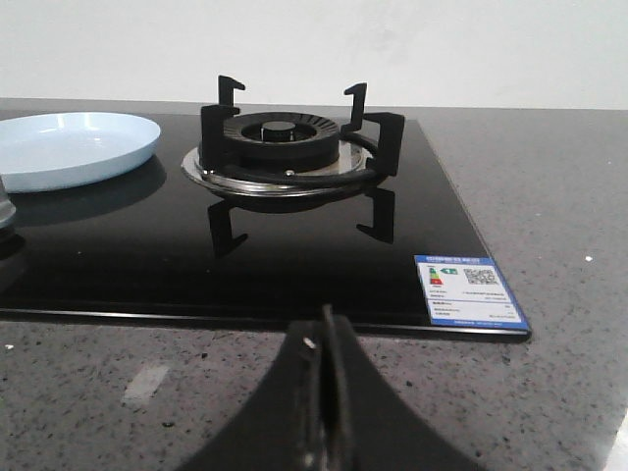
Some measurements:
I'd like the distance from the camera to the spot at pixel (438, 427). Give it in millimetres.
I'd say 185 millimetres.
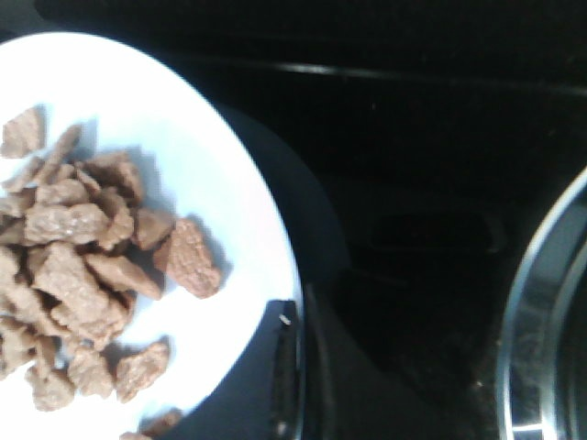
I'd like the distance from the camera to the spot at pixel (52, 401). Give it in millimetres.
I'd say 151 millimetres.
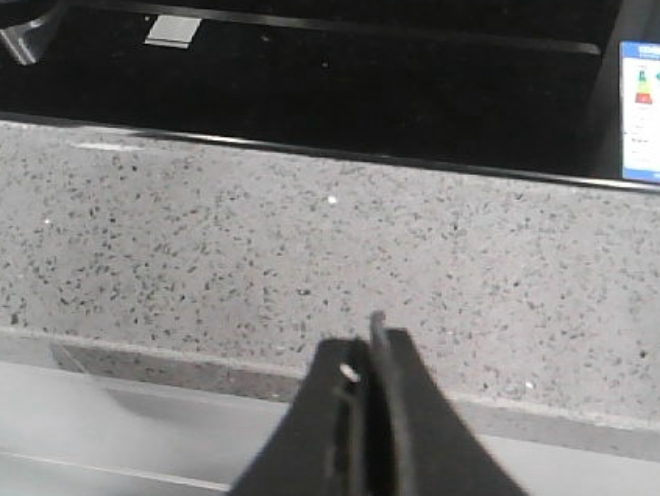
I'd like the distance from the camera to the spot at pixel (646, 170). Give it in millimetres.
I'd say 278 millimetres.
